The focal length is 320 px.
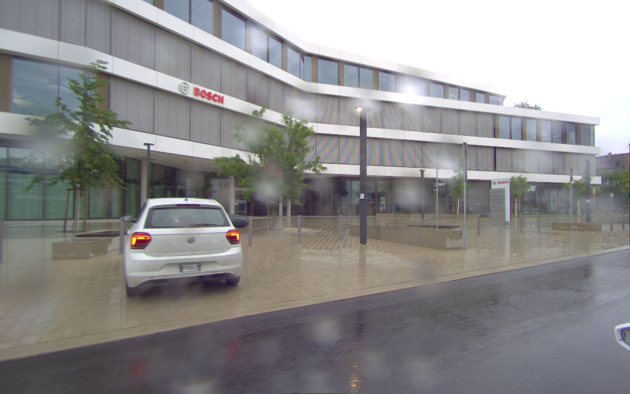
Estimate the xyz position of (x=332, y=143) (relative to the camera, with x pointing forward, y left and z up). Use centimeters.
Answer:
(3590, -172, 599)

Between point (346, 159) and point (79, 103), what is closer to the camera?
point (79, 103)

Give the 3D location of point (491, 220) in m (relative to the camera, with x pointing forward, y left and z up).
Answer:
(21.48, -11.55, -1.35)

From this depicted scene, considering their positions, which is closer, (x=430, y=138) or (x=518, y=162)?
(x=430, y=138)

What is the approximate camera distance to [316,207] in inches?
1767

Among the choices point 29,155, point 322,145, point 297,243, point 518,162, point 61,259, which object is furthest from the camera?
point 518,162

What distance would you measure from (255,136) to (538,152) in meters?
45.4

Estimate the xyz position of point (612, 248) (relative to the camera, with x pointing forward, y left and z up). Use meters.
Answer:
(9.84, -8.99, -1.43)

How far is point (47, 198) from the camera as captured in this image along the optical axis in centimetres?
1928

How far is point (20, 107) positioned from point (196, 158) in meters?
10.8

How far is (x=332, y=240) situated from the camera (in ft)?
36.5

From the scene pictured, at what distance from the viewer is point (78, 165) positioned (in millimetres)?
13690

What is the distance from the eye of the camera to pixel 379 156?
1480 inches

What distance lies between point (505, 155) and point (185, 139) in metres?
39.9

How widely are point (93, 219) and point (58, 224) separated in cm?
344

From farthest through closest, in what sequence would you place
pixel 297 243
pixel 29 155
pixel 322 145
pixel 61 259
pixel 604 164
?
pixel 604 164, pixel 322 145, pixel 29 155, pixel 297 243, pixel 61 259

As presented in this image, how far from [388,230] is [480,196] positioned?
36344 millimetres

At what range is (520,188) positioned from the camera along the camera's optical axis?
3386 cm

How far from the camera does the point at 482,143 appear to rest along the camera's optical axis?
41918mm

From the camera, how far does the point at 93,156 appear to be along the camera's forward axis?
12969 mm

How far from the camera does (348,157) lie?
36527mm

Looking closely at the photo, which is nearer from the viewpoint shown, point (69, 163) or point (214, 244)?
point (214, 244)

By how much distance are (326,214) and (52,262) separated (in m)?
29.5
